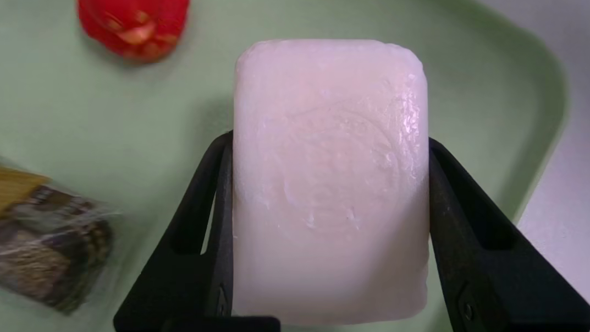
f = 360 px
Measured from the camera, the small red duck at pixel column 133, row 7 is 0.13 m away.
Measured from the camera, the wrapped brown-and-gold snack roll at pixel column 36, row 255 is 0.12 m away.
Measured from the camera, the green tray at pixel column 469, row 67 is 0.17 m away.
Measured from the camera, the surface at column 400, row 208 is 0.11 m away.
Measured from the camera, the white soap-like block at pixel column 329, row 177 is 0.11 m away.
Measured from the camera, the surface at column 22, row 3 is 0.16 m away.
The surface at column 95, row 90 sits 0.16 m from the camera.
